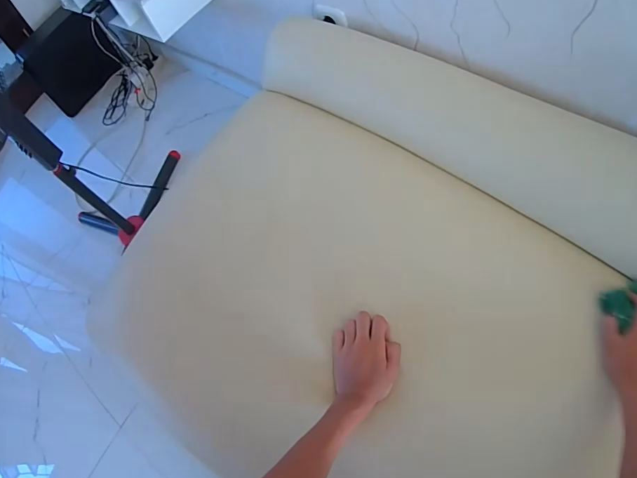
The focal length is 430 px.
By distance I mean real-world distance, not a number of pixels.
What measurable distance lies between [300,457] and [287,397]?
23.1cm

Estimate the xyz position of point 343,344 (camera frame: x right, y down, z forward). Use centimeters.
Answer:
(3.4, 15.2, 60.6)

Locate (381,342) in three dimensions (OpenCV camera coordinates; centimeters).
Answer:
(8.6, 14.5, 58.5)

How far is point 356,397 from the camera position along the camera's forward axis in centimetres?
56.4

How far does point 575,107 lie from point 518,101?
10.3cm

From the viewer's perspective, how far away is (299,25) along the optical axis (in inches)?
33.23

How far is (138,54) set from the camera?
1.571 meters

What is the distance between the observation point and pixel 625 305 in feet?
1.662

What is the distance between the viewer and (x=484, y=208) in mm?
672

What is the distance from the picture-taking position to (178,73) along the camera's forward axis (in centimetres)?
148.8

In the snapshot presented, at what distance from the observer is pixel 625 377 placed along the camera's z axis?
46.1 cm

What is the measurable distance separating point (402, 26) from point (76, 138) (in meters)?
1.435

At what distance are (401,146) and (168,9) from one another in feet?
2.251

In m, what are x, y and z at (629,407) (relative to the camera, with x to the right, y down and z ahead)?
(0.405, 0.226, 0.428)

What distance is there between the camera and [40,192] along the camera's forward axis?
1.584 metres

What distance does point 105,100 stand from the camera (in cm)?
154.0
